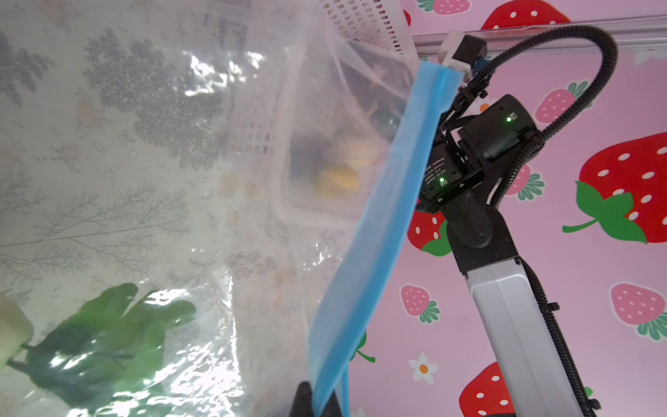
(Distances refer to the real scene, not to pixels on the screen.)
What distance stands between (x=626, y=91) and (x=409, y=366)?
650mm

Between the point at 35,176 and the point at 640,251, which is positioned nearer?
the point at 35,176

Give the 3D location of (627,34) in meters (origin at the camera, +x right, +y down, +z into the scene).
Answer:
(0.500, -0.276, 0.560)

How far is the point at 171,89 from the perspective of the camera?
25.7 cm

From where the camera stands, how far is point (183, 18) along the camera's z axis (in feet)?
0.845

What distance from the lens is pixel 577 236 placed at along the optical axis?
1.913ft

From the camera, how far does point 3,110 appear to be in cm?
16.9

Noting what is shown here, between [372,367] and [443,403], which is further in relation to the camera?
[372,367]

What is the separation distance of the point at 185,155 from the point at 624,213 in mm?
711

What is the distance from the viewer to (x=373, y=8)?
15.16 inches

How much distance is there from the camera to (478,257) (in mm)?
328

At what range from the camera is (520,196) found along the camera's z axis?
0.629m

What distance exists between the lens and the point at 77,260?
0.211m

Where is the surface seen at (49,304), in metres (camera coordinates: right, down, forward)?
(-0.206, 0.065, 0.200)

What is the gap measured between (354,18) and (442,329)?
59.1cm

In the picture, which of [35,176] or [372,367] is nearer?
[35,176]

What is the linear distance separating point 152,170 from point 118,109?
5.0cm

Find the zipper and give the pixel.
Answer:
(382, 223)
